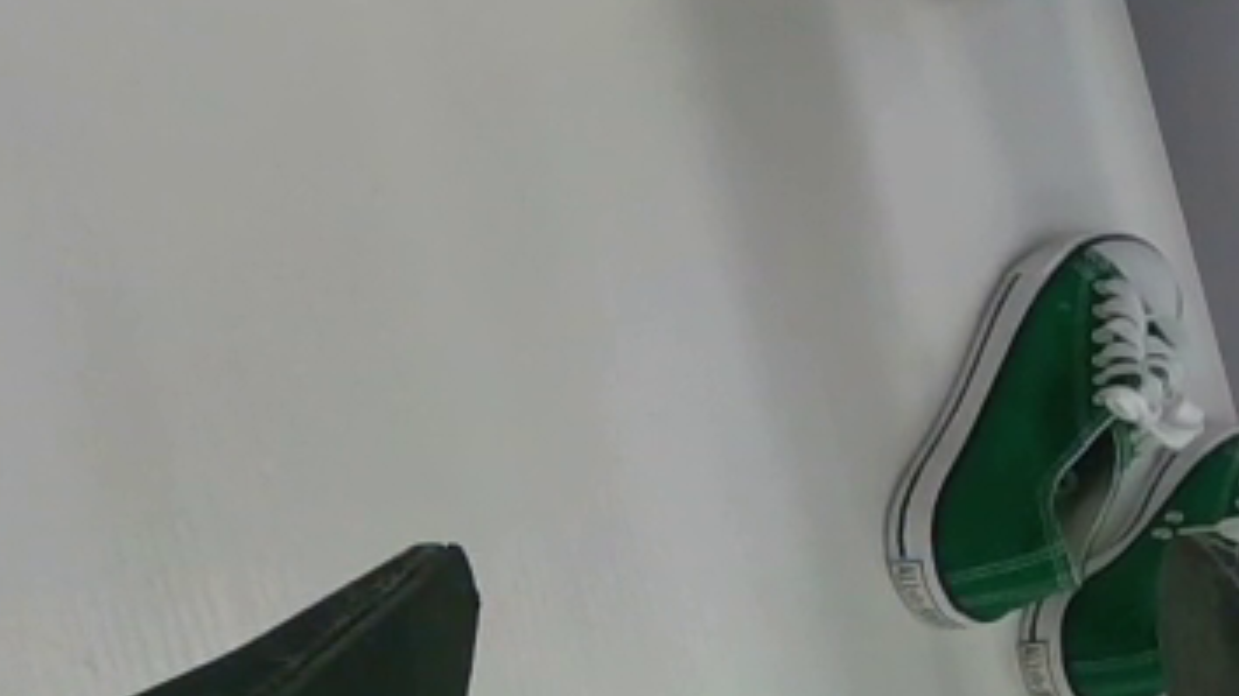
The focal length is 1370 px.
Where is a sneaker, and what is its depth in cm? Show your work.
Pixel: (1069, 414)
Edges: (954, 390), (1145, 485)
Size in pixels = sqrt((1145 - 954)**2 + (485 - 390)**2) = 213 px
Physical size ~ 9.3 cm
Depth = focal length * physical size / size in pixels = 1370 * 9.3 / 213 = 59.8 cm
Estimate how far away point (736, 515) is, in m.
0.509
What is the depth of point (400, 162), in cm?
43.5
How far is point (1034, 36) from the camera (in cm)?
73.3
